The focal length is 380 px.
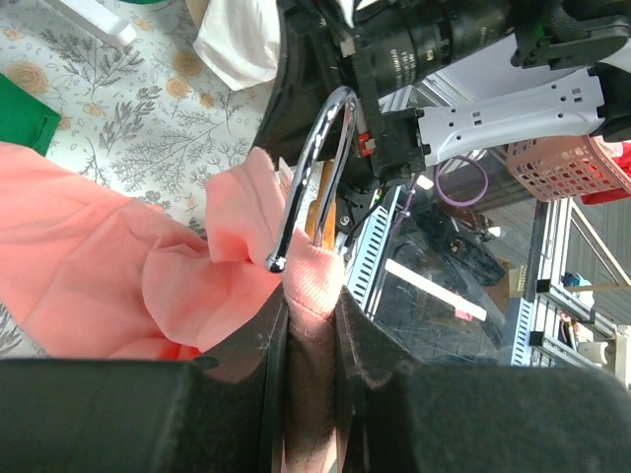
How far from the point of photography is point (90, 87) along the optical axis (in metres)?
0.45

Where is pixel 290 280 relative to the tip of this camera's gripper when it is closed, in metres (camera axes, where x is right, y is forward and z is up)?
(-0.005, -0.030, 0.007)

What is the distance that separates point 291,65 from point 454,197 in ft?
1.75

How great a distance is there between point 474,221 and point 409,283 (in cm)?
21.3

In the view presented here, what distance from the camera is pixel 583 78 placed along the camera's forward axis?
417mm

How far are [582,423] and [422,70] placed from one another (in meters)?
0.26

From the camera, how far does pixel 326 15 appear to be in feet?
0.70

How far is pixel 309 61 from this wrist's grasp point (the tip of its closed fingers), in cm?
14.7

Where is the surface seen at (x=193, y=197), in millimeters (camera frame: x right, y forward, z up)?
(-156, 482, 56)

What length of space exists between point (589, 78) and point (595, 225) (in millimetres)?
2869

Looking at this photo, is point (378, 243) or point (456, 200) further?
point (456, 200)

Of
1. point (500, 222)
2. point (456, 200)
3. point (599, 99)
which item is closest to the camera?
point (599, 99)

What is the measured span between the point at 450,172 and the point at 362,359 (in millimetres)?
700

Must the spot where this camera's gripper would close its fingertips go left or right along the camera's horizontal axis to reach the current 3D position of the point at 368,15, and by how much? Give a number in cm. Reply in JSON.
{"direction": "right", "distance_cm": 3.5}

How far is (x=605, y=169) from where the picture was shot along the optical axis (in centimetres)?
66.5

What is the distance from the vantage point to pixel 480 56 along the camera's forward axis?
0.71 metres

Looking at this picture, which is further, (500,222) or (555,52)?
(500,222)

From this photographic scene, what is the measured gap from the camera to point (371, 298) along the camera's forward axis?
22.87 inches

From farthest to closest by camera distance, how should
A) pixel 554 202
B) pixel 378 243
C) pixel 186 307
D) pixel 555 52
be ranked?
1. pixel 554 202
2. pixel 378 243
3. pixel 186 307
4. pixel 555 52

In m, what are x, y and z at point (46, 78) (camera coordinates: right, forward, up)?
(-0.306, 0.427, 0.184)

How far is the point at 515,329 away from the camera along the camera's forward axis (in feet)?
2.39

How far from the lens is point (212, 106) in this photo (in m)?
0.52

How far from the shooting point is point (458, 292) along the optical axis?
677mm

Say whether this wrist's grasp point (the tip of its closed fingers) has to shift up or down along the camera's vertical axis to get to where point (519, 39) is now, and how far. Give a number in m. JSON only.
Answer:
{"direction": "up", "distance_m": 0.153}

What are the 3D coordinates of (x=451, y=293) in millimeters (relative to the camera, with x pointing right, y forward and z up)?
(232, 667, -90)

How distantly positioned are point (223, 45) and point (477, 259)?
558mm

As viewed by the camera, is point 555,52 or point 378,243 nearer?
point 555,52
